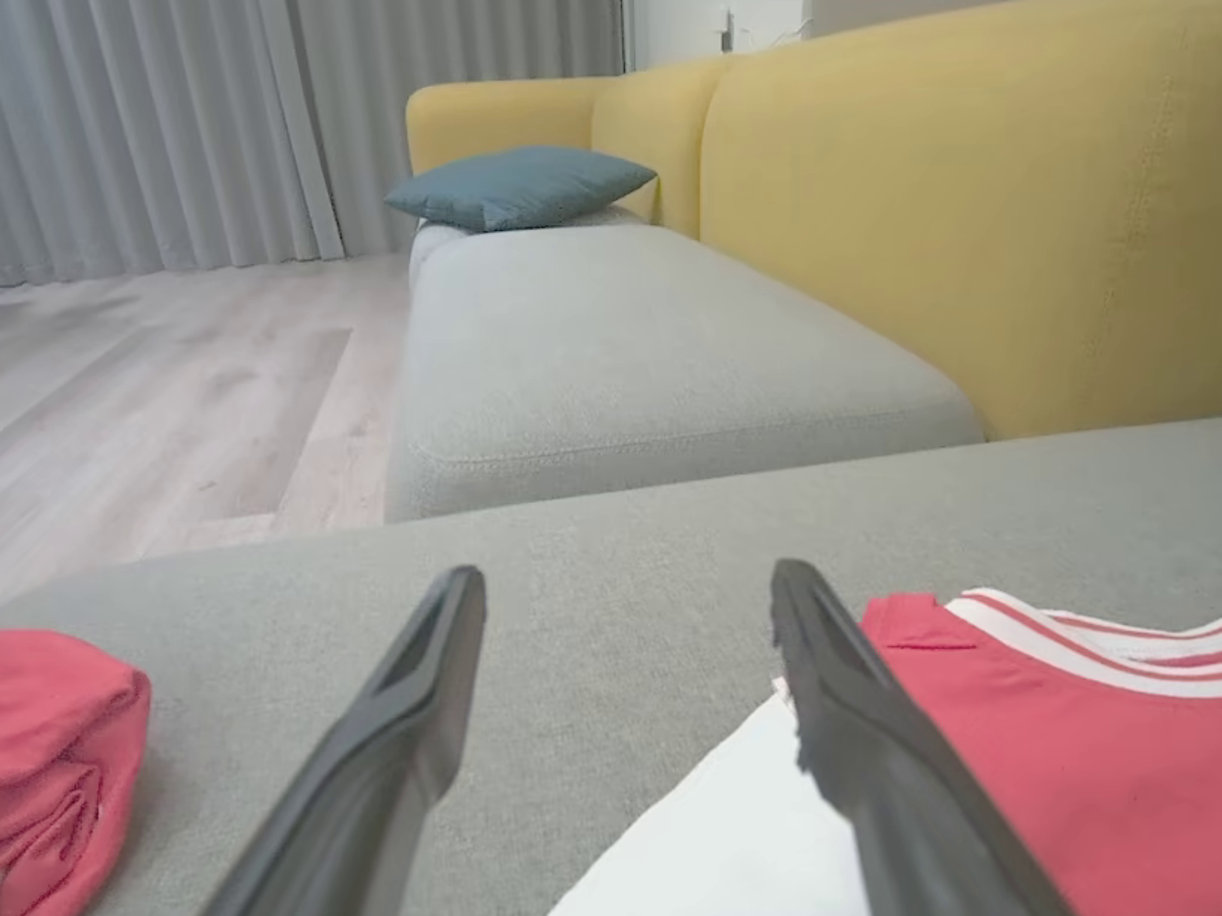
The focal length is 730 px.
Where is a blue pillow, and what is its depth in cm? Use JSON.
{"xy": [521, 184], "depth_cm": 159.3}
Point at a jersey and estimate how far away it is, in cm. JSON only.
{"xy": [1160, 788], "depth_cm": 19.2}
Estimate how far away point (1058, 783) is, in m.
0.203
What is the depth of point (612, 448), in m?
0.617
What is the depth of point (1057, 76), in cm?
61.6
